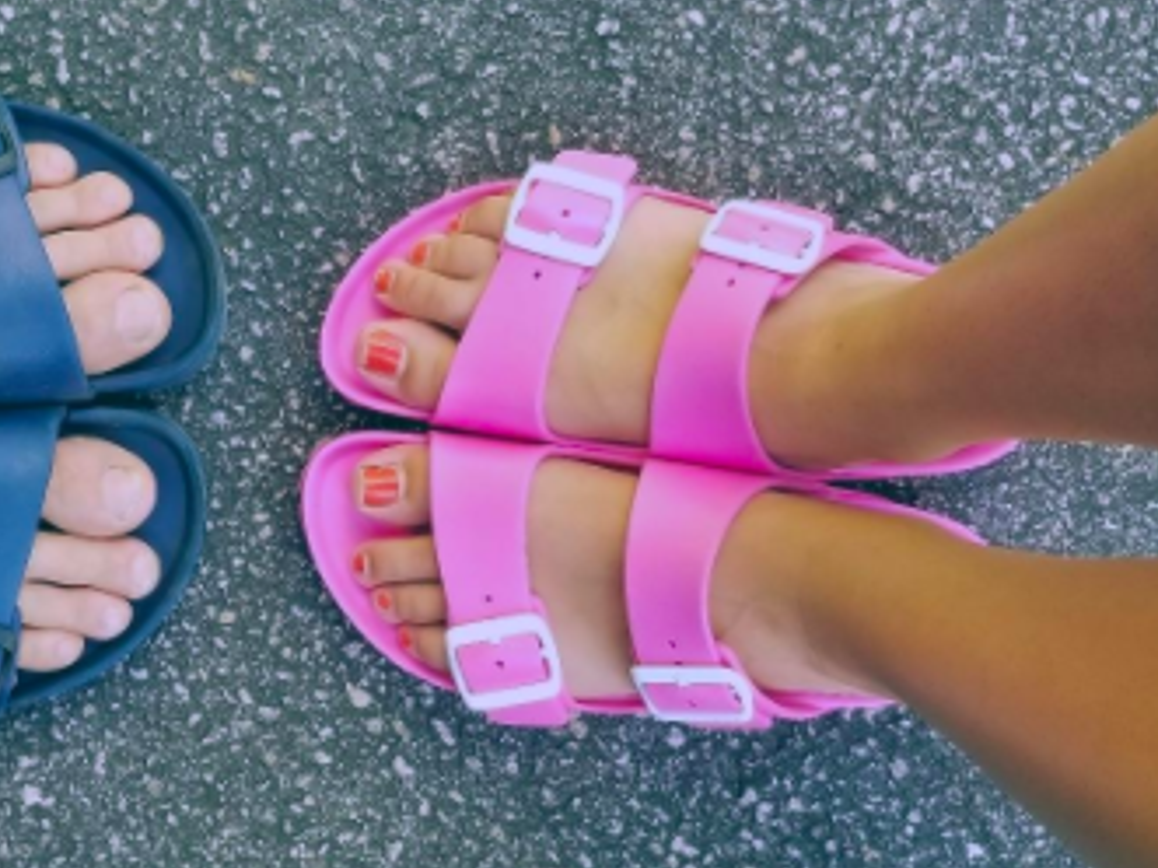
<question>Estimate how far from the lens the pink sandal at 551,281 is. Answer in a sentence.</question>
<answer>I'd estimate 0.940 m.</answer>
<question>what's the real distance the pair of pink sandals at 516,442 to the pink sandal at 551,281
Tell me briefly.</question>
<answer>~0.066 m</answer>
<question>Distance, the point at 36,799 to the point at 257,526? Tell me briefly.</question>
<answer>Estimated: 0.139 m.</answer>
<question>For this image, determine the depth of the pair of pink sandals at 516,442. Tell me briefly.</question>
<answer>0.964 m or so.</answer>
<question>Please tell me the depth of the point at 344,845 as seen from the camera. Answer in a sentence.</question>
<answer>Its depth is about 0.988 m.</answer>
<question>I want to know how far the point at 159,806 is from the camera. Tell me briefly.</question>
<answer>About 0.988 m.</answer>
<question>How far apart, point to point, are the point at 159,806 and the point at 344,845? Tell me briefly.</question>
<answer>approx 0.075 m</answer>
